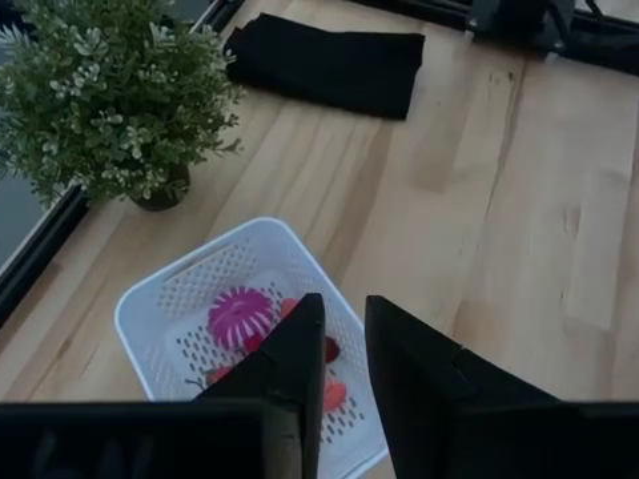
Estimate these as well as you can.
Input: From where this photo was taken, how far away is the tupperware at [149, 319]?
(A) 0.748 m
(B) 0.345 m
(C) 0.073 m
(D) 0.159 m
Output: (B) 0.345 m
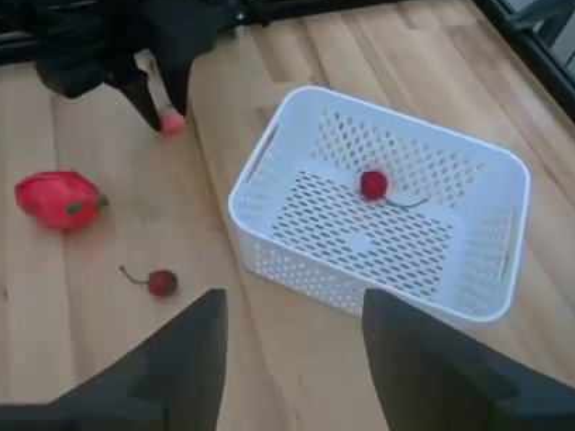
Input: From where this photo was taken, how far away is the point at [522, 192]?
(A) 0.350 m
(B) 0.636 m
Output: (A) 0.350 m
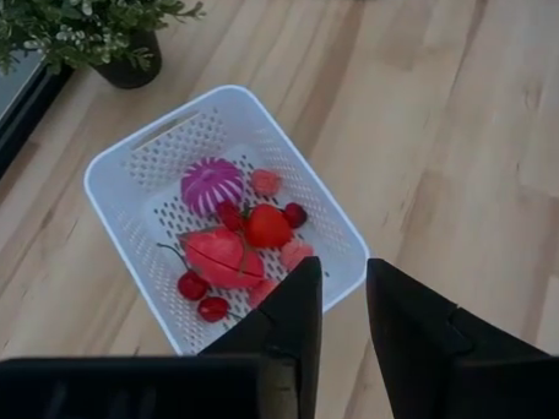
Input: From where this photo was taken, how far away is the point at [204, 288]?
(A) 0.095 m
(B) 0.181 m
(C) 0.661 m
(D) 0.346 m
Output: (D) 0.346 m
